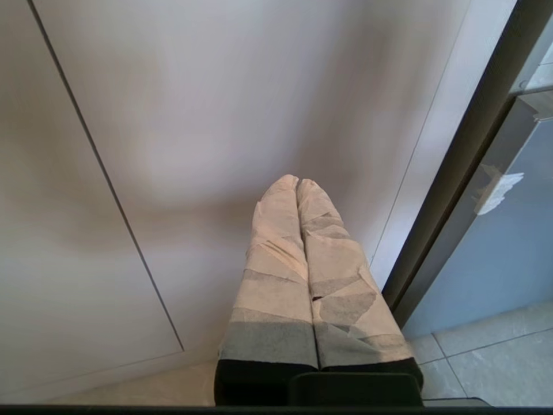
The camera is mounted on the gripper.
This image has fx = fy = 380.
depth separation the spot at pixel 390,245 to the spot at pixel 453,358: 9.8 in.
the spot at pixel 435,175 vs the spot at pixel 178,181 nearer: The spot at pixel 178,181.
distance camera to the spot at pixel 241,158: 20.0 in.
